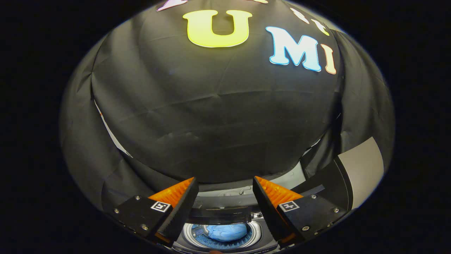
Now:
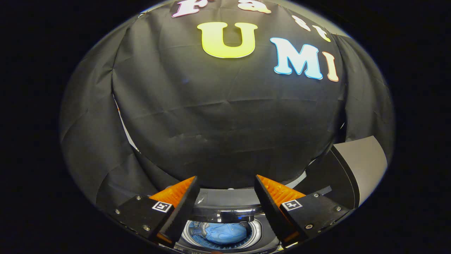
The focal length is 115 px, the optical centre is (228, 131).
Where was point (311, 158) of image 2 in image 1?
[306, 149]
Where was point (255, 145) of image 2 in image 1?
[249, 139]
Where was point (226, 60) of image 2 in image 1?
[215, 50]
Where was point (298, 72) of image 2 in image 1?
[296, 63]
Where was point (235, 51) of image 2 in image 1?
[226, 40]
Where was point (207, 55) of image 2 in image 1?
[193, 46]
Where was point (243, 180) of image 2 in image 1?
[238, 174]
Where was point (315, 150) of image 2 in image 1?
[310, 142]
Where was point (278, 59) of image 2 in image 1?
[274, 48]
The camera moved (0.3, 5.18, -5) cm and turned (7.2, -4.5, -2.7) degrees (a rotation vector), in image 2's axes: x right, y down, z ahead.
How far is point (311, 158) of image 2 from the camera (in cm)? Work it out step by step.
Match in image 1: (306, 149)
Lens distortion: too large to triangulate
Depth by eye ≈ 92.7 cm
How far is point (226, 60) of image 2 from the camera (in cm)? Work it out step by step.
Match in image 1: (215, 50)
Lens distortion: too large to triangulate
Depth by eye ≈ 47.8 cm
